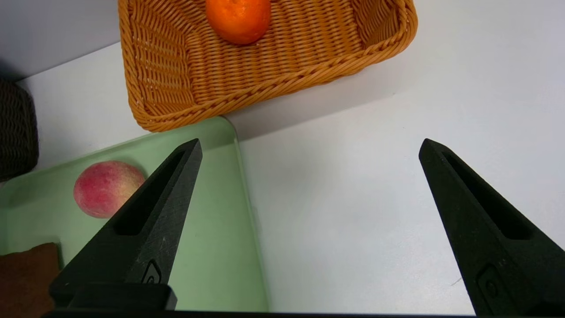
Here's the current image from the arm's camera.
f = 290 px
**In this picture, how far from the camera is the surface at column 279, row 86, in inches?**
10.5 in

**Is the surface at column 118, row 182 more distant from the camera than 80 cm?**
No

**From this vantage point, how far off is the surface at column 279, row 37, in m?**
0.359 m

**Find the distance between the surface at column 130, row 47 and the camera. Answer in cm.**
31.2 cm

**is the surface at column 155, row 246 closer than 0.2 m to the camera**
Yes

